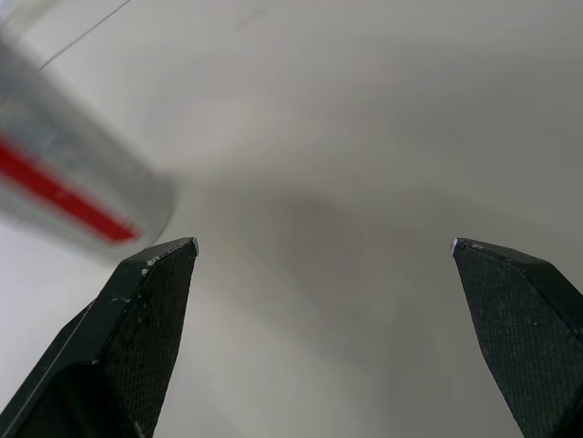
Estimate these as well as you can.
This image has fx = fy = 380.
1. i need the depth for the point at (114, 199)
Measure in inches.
5.8 inches.
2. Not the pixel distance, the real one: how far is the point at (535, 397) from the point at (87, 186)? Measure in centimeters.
14.1 centimeters.
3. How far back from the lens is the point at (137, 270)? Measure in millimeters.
69 millimeters.
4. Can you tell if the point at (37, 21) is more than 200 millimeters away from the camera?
Yep.
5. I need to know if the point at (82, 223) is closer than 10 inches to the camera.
Yep.
